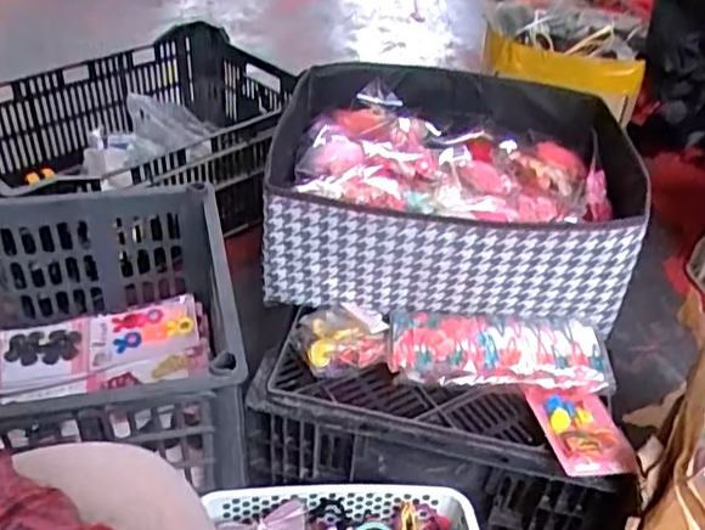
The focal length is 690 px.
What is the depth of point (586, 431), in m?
0.68
